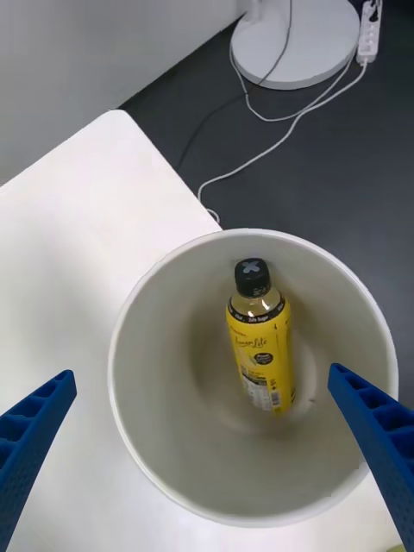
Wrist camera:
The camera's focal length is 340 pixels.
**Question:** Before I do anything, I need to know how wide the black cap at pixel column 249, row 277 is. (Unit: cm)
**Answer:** 2.9

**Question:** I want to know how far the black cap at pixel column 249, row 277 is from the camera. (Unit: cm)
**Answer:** 28.9

